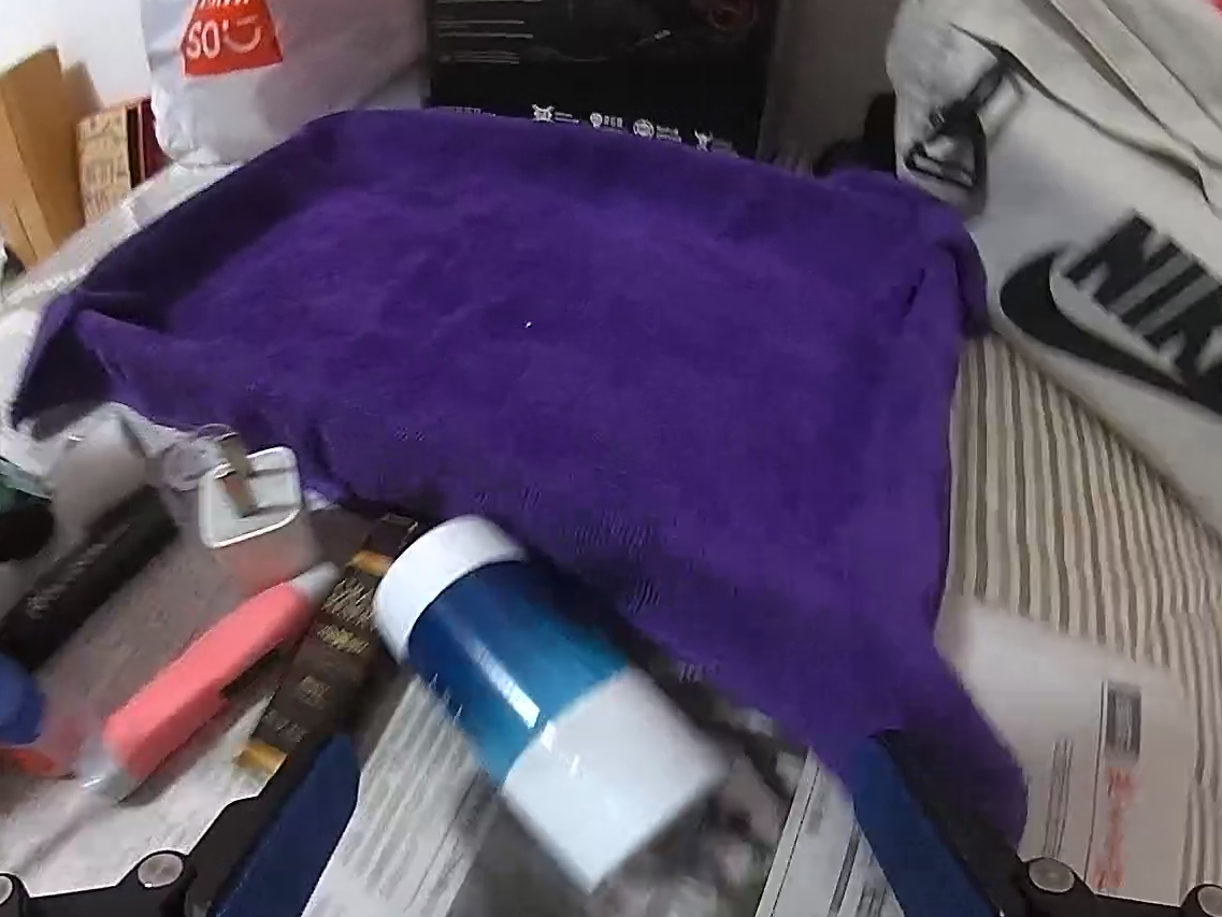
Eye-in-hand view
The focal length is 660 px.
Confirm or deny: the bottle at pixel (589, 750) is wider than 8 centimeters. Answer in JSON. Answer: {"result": false}
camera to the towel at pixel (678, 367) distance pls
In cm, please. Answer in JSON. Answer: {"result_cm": 21.0}
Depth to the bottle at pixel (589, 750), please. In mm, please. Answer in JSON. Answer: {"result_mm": 109}
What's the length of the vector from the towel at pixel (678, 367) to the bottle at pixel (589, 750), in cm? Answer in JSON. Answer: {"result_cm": 14.1}
